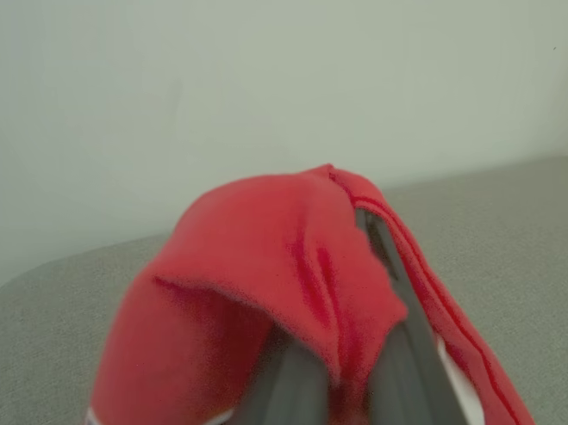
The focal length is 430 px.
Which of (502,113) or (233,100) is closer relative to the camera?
(233,100)

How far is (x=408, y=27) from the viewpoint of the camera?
417mm

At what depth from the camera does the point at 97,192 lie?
45.6cm

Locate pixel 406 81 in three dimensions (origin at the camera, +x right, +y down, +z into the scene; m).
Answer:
(0.139, -0.148, 0.462)

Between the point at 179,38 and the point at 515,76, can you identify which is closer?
the point at 179,38

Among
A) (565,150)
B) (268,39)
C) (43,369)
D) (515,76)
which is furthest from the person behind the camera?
(565,150)

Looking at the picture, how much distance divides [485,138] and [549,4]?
0.18 meters

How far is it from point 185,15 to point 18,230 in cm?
28.3

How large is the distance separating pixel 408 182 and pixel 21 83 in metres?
0.45

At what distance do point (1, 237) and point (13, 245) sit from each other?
16mm

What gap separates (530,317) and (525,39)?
0.32 m

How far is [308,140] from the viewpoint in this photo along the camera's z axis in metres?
0.49

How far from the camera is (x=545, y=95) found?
54.0 centimetres

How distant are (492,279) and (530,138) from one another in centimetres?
31.0

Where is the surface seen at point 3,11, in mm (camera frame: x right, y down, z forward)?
(-203, -147, 322)

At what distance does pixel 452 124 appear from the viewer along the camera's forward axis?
0.53 metres

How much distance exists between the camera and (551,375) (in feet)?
1.06

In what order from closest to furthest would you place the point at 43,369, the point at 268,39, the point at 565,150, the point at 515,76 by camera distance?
the point at 43,369
the point at 268,39
the point at 515,76
the point at 565,150

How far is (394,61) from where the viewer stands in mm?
441

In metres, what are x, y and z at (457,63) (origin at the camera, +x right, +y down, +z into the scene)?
(0.199, -0.172, 0.464)

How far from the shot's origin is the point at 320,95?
0.45 meters

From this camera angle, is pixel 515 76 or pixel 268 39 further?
pixel 515 76

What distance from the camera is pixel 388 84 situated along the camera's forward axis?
460 mm
